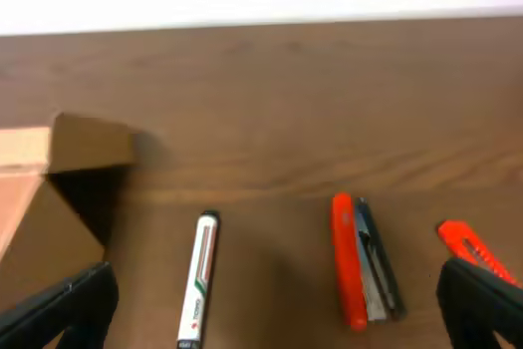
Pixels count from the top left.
the box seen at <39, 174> offset from gripper (L/R) - Left: 0.135 m.
the marker seen at <196, 292> horizontal side vs hand - Left.
wrist image vertical delta from the gripper's centerline to the marker seen at <196, 292> - Down: 0.105 m.
the marker seen at <196, 292> distance along gripper axis - 0.100 m.
